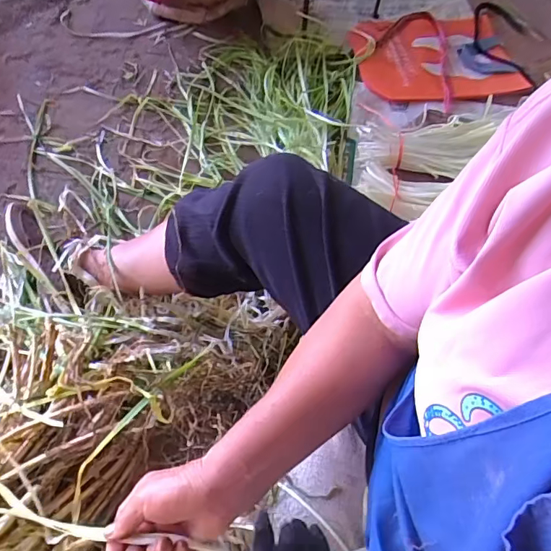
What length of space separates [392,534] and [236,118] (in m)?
0.899

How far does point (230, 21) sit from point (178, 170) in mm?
493

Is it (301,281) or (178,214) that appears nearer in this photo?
(301,281)

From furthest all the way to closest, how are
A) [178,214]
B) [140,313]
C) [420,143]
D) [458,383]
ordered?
1. [420,143]
2. [140,313]
3. [178,214]
4. [458,383]

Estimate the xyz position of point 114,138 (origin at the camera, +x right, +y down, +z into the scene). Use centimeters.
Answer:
(-34.1, -29.0, 101.7)

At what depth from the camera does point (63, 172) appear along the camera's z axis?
3.173 ft

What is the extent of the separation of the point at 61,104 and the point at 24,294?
19.22 inches

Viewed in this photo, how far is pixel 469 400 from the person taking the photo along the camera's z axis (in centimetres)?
25.6

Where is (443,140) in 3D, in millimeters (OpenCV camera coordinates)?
(343, -276, 978)

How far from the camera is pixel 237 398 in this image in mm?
653

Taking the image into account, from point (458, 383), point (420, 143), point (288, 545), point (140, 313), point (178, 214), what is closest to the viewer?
point (458, 383)

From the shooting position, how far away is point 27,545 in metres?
0.471

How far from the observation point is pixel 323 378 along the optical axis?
417mm

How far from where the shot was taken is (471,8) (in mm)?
1340

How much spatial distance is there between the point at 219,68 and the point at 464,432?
3.523ft

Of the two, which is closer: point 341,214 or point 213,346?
point 341,214

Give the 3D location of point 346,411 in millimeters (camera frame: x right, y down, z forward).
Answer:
(65, 123, 426)

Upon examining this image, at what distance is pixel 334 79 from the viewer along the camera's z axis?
1.133m

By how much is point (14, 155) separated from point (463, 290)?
0.980 metres

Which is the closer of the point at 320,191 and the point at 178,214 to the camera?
the point at 320,191

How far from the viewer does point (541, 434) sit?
0.215 m

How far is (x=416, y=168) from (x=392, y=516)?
76.1cm

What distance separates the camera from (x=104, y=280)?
0.748 meters
